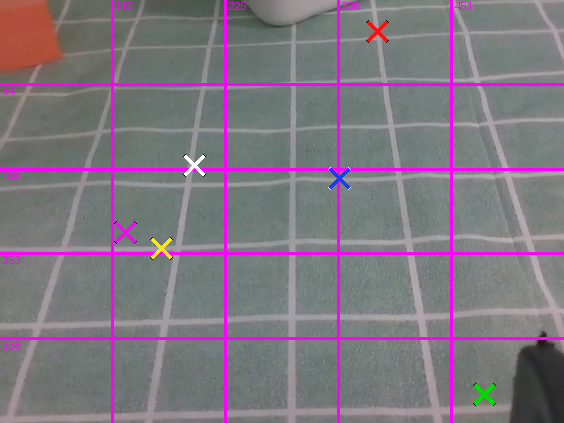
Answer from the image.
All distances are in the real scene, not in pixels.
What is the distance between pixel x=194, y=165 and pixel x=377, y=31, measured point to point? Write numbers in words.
fifteen centimetres
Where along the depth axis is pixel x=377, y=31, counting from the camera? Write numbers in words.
forty-three centimetres
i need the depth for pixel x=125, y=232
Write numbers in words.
thirty-two centimetres
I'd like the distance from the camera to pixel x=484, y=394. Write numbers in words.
twenty-five centimetres
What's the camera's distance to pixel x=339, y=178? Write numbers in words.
thirty-four centimetres
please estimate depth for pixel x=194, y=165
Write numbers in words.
thirty-five centimetres
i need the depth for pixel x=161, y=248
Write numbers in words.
thirty-one centimetres
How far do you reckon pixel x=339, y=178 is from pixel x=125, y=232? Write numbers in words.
ten centimetres
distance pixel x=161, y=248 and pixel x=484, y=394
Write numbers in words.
fourteen centimetres
